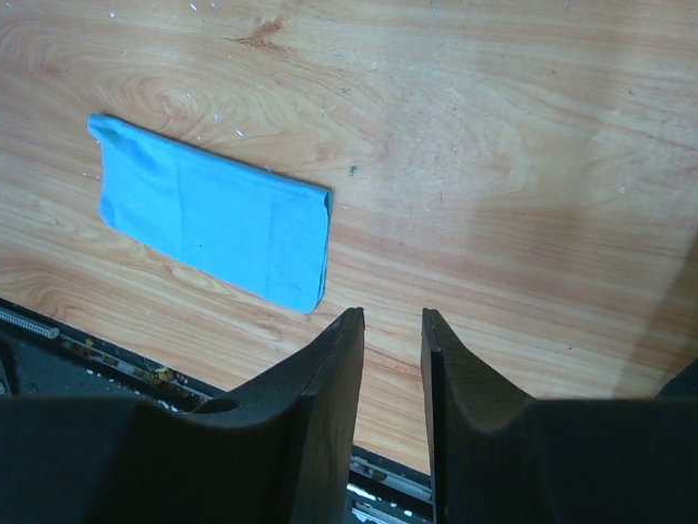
Input: Find the distance between the light-blue cloth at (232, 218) and the camera. Measure in meters. Number only.
Output: 0.232
Input: Tell me the sideways distance I'd have to cover to line up with the light-blue cloth. Measure in meters.
Output: left by 0.082
